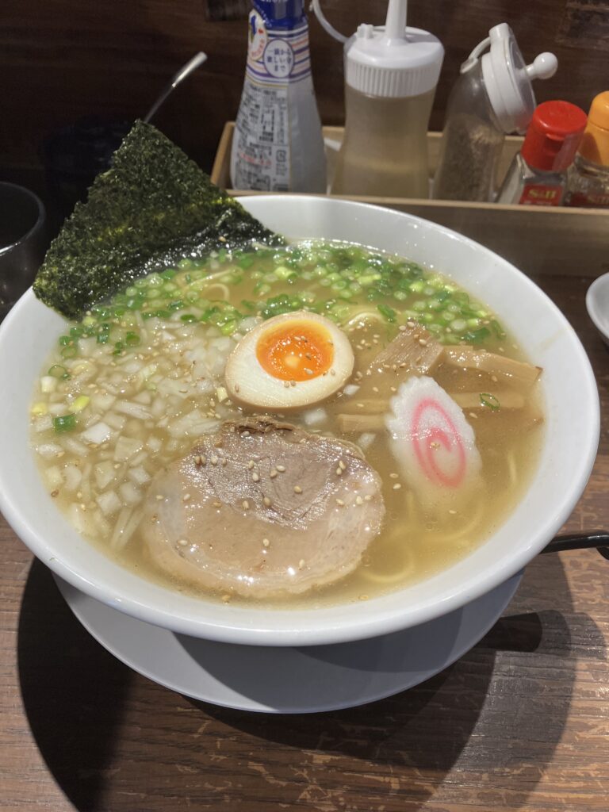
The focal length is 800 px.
* **sensor-to-spot at pixel (180, 553) distance:** 28.7 cm
* **true distance the soft boiled egg @ (290, 362) to the chashu pork slice @ (263, 510):** 7.6 cm
* **the s&b spice bottle @ (545, 156) / the plastic sauce bottle @ (486, 113) distance:** 4.1 cm
* **the white plate under bowl @ (289, 666) → the white bottle cap @ (511, 78) length:** 29.5 cm
* **larger camera distance the white bottle cap @ (511, 78) or the chashu pork slice:** The white bottle cap
* **sensor-to-spot at pixel (430, 658) distance:** 28.2 cm
